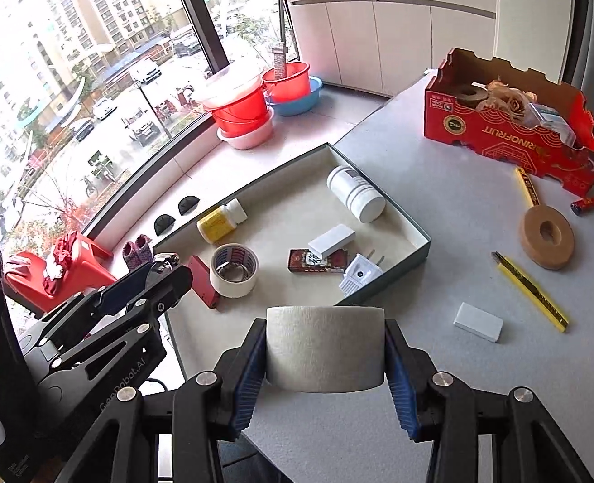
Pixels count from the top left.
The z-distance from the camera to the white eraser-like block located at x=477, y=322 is 219 millimeters.
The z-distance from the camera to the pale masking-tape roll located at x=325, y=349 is 84 millimeters.
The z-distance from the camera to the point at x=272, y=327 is 96 millimeters.
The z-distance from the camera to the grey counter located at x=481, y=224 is 284 millimeters.
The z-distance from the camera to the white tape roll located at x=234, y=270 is 327 millimeters.
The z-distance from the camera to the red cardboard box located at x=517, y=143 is 281 millimeters.
